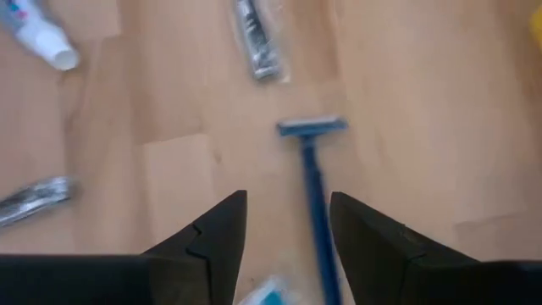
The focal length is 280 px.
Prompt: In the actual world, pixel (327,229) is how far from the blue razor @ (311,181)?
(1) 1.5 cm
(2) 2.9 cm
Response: (2) 2.9 cm

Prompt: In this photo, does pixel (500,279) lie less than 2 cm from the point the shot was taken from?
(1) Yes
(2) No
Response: (2) No

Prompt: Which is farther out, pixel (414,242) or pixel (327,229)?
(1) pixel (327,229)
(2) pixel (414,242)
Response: (1) pixel (327,229)

